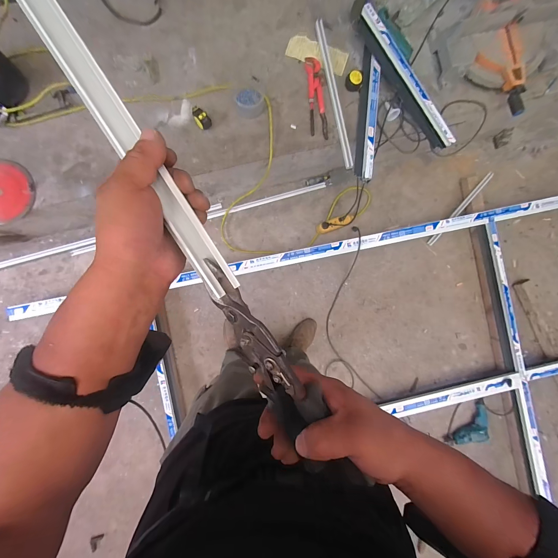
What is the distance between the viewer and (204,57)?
928 mm

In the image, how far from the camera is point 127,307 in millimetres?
213

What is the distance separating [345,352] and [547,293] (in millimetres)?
857

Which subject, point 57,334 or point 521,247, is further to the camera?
point 521,247

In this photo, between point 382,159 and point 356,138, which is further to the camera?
point 382,159

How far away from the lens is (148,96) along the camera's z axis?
931 mm

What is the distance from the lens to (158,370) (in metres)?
1.13

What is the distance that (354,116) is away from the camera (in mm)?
970

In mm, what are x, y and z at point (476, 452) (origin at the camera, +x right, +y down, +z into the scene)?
(826, 726, 1111)

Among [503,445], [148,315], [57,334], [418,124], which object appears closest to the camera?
[57,334]

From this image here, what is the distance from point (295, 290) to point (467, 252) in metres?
0.78

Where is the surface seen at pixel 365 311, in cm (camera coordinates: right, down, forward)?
(41.1, 15.6, 125.8)

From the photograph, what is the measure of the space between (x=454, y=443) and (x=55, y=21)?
1.61m

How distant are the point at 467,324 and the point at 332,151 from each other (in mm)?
951

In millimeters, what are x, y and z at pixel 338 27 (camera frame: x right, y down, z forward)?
(210, -891, 943)

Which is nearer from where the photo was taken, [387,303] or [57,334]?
[57,334]

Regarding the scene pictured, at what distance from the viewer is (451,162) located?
3.887 feet

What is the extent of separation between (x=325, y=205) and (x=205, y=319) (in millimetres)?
775

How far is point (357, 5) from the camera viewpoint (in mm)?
896

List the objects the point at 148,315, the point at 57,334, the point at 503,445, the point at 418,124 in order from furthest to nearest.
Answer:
the point at 503,445 > the point at 418,124 > the point at 148,315 > the point at 57,334

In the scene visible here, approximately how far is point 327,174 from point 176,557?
123.9 cm

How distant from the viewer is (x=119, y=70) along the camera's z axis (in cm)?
91.0

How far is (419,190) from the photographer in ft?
3.93
